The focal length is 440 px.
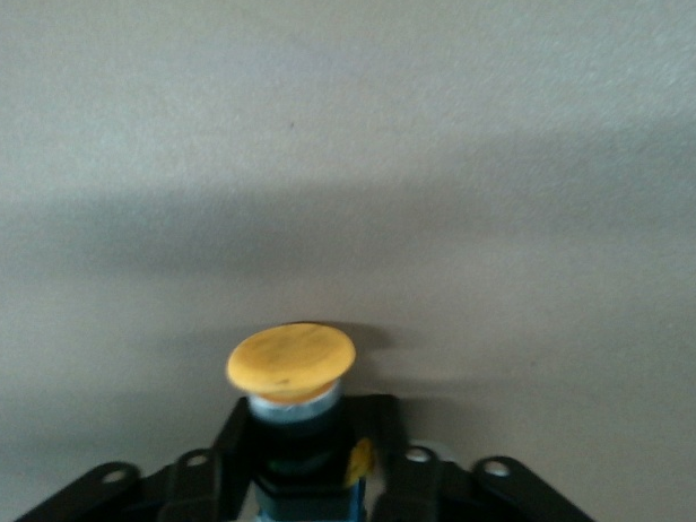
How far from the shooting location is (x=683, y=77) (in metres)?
0.117

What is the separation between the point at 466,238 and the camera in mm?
136

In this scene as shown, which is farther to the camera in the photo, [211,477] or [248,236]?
[248,236]

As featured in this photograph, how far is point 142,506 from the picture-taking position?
0.342 feet

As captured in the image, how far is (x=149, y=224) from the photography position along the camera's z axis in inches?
5.71

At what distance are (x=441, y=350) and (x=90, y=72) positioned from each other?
142 millimetres

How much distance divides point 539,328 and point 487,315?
0.65 inches

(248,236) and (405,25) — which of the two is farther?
(248,236)

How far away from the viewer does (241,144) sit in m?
0.139

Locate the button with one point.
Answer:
[295,410]

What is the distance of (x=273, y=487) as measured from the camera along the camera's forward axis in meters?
0.127

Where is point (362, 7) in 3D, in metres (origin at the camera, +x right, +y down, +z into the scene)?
(0.004, -0.073, 0.125)

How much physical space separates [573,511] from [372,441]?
0.061m

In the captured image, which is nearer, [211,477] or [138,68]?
[211,477]

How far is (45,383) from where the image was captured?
16.7cm

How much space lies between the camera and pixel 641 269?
0.129 metres

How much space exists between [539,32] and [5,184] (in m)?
0.177

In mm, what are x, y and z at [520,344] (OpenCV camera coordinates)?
(56, 27, 141)
